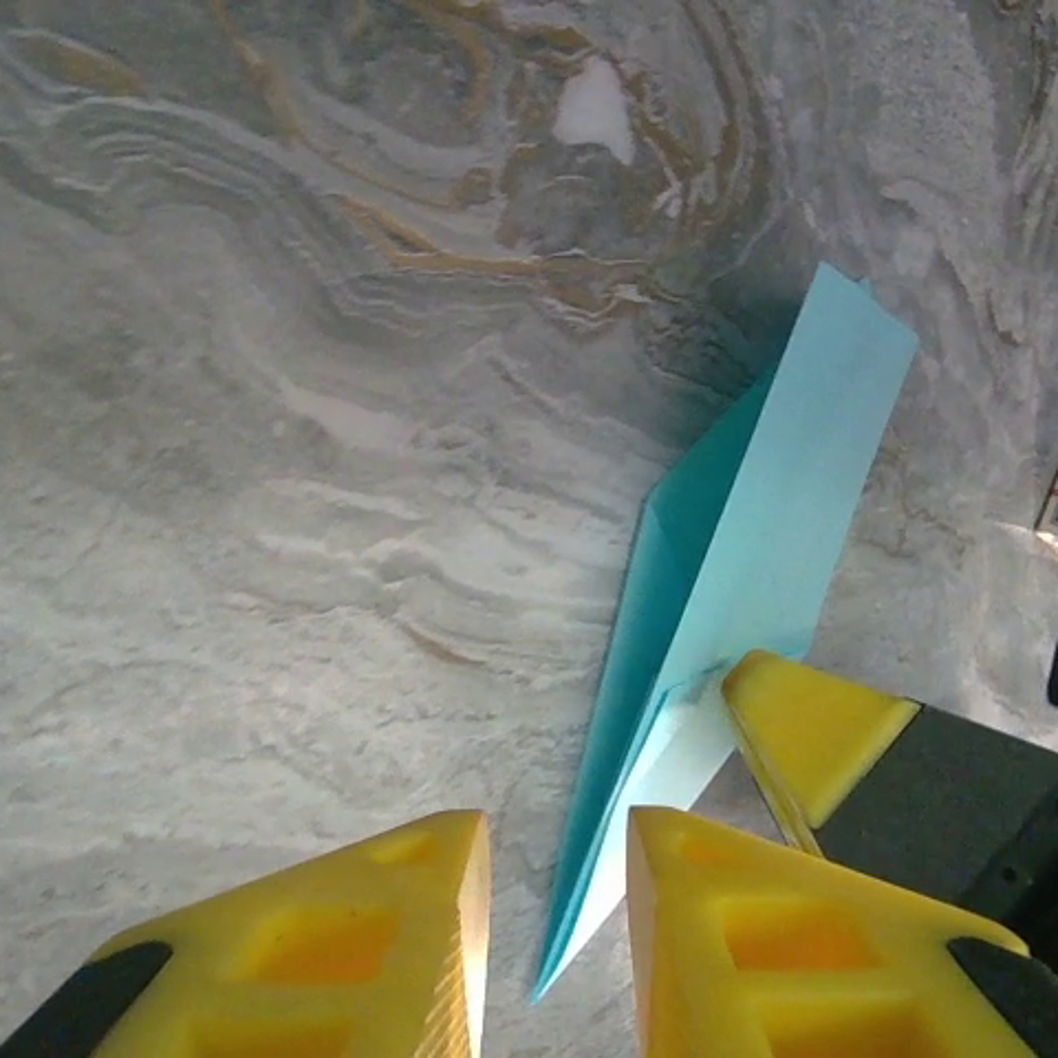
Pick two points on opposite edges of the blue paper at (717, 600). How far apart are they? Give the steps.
True size ≈ 18.1 cm
Edges: (603, 920), (836, 271)
Apparent size = √((836 − 603)² + (920 − 271)²) = 690 px
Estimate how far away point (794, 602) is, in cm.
24.2
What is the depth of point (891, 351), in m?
0.236
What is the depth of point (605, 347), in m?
0.189
